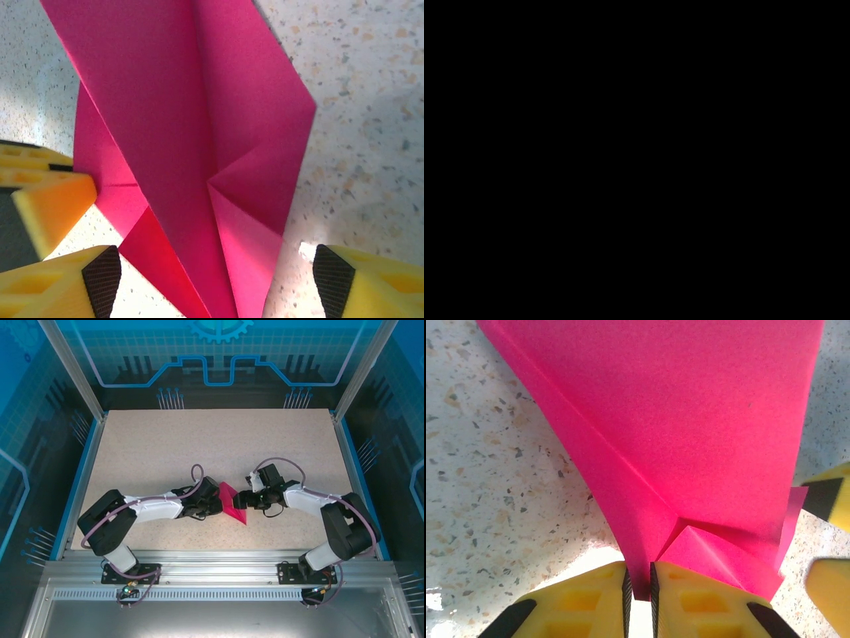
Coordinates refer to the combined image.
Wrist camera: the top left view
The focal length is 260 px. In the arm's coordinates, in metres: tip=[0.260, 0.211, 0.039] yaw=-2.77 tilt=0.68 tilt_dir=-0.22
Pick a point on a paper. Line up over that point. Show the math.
Paper: at (198, 133)
Spot straight below the gripper: (242, 240)
Offset right in the image: about -0.019 m
Offset up in the image: about 0.045 m
Image right, in the arm's axes = (cos(yaw), sin(yaw)) = (cos(-2.77), sin(-2.77)) = (-0.932, -0.363)
Image up, in the arm's axes = (-sin(yaw), cos(yaw)) = (0.363, -0.932)
Move = offset right * image right + offset up * image up = -0.019 * (-0.932, -0.363) + 0.045 * (0.363, -0.932) = (0.034, -0.035) m
Goal = tip + move = (0.260, 0.211) + (0.034, -0.035) = (0.294, 0.176) m
Distance to move = sqrt(0.034^2 + (-0.035)^2) = 0.049 m
Lined up before the move (within 0.02 m)? 0.049 >= 0.02, so no
